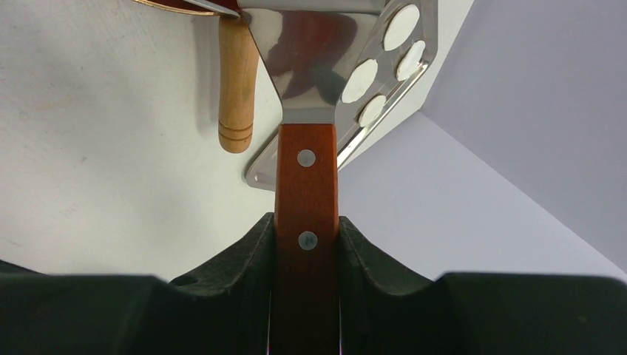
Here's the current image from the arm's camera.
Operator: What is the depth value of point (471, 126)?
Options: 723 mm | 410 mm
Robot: 723 mm
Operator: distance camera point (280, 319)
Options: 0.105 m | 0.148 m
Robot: 0.105 m
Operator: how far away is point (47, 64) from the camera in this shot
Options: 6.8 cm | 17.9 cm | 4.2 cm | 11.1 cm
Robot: 17.9 cm
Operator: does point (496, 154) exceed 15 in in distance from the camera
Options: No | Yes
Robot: Yes
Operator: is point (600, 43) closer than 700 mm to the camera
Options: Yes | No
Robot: Yes
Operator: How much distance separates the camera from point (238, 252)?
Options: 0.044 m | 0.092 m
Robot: 0.092 m
